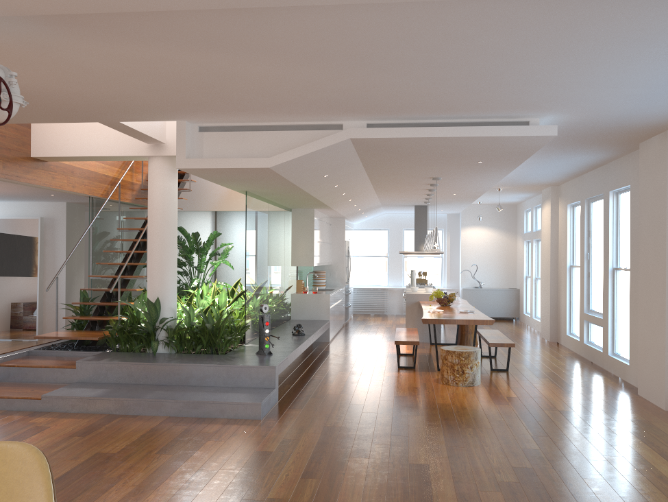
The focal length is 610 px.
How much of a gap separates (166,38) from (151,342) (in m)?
3.91

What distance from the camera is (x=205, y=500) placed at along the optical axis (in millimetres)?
3647

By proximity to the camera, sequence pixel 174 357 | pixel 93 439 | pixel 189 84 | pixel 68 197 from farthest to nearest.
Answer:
pixel 68 197 → pixel 174 357 → pixel 93 439 → pixel 189 84

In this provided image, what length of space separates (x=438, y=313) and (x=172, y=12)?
19.2ft

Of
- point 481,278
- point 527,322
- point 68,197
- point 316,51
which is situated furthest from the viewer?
point 481,278

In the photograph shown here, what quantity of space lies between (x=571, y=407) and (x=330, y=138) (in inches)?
138

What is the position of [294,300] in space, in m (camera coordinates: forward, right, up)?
(10.40, -0.67, -0.85)

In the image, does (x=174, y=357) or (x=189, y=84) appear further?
(x=174, y=357)

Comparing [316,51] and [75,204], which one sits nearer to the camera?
[316,51]

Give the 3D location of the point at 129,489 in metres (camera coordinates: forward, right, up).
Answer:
(3.81, -1.28, -1.49)

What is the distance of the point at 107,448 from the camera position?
461 centimetres

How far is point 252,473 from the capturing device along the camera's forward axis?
409cm

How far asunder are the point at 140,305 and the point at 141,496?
3.62 meters

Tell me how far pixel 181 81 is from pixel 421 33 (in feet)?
6.07

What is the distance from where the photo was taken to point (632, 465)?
427 centimetres

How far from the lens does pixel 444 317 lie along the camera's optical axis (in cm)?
767

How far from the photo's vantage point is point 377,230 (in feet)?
50.8

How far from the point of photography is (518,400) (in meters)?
6.19

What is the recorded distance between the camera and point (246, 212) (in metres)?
7.54

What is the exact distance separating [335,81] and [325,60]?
1.50 ft

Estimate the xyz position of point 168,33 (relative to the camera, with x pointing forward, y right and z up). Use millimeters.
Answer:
(3408, -925, 1214)

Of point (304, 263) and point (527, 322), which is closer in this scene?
point (304, 263)

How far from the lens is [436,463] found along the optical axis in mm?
4314
